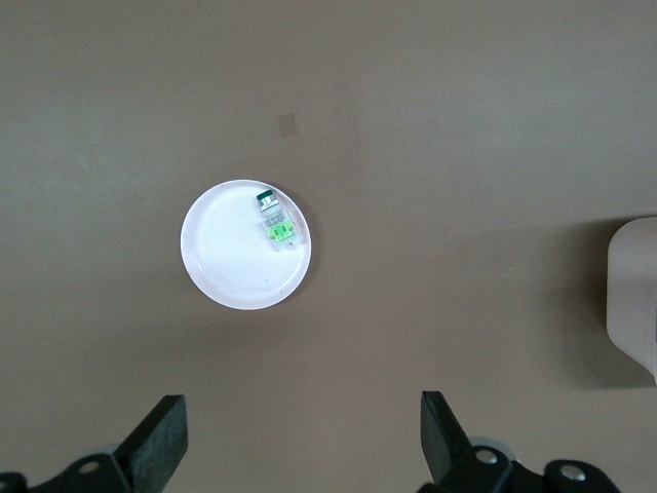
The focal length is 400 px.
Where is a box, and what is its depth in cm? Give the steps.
Position in the image: (633, 298)
Opposite edges: (631, 221), (631, 357)
Size in the image = 357 - 221 = 136 px
Actual size ≈ 18.1 cm
Depth = focal length × actual size / size in the image = 400 × 18.1 / 136 = 53.2 cm
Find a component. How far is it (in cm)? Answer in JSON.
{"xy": [275, 219], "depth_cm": 54.3}
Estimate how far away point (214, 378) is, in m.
0.61
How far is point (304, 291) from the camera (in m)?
0.58
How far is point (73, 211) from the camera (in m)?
0.57
